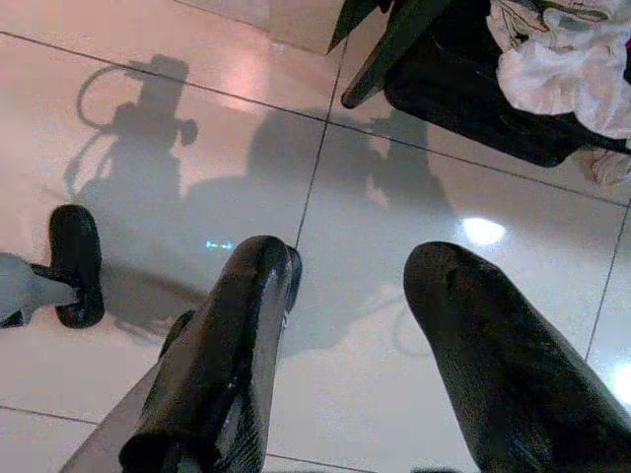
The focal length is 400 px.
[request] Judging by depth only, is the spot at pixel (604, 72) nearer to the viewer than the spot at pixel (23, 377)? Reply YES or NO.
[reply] YES
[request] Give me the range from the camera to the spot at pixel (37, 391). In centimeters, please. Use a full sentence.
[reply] The camera sees the spot at pixel (37, 391) at a depth of 62.8 cm.
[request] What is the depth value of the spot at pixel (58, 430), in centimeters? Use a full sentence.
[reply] The z-distance from the camera to the spot at pixel (58, 430) is 63.2 cm.
